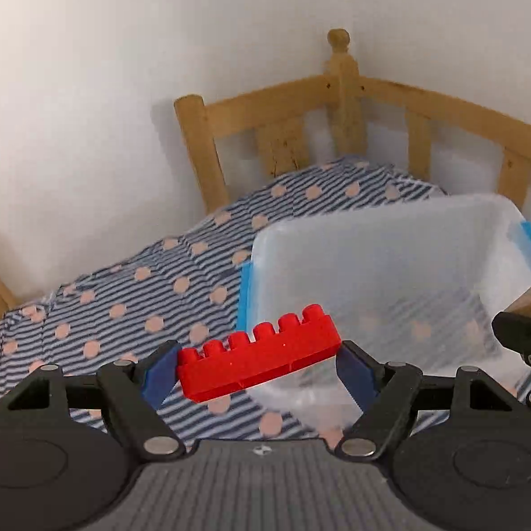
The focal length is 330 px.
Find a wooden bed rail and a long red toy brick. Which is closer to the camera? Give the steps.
Wooden bed rail: at (438, 104), depth ≈ 37.8 cm
Long red toy brick: at (259, 358), depth ≈ 13.3 cm
Depths: 13.3 < 37.8
Closer: long red toy brick
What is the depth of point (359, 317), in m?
0.379
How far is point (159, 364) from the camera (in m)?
0.114
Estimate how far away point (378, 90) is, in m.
0.468
